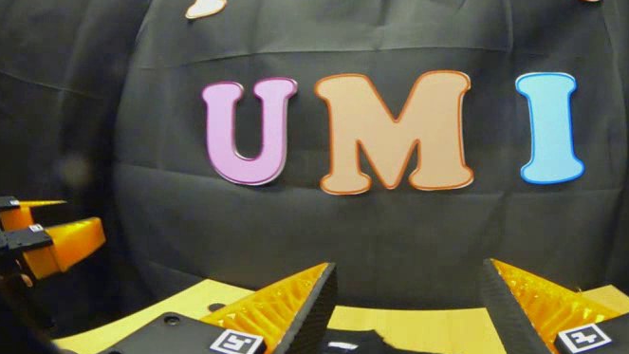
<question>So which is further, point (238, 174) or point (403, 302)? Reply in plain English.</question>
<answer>I'd go with point (238, 174).</answer>
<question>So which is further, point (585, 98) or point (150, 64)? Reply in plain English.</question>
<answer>I'd go with point (150, 64).</answer>
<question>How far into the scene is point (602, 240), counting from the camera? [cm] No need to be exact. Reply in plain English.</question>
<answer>Depth: 50 cm.</answer>
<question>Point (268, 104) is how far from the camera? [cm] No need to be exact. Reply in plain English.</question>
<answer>Around 76 cm.</answer>
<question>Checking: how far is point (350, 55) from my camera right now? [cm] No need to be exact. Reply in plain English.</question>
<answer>Around 69 cm.</answer>
